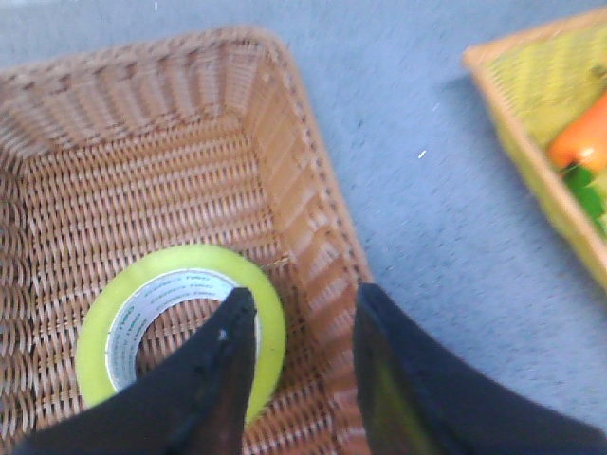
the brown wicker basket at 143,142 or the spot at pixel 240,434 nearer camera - The spot at pixel 240,434
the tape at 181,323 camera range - 0.298 m
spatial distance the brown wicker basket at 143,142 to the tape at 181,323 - 0.143 m
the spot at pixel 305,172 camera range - 0.310 m
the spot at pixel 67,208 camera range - 0.331 m
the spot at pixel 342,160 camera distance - 0.376 m
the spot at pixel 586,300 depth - 0.336 m
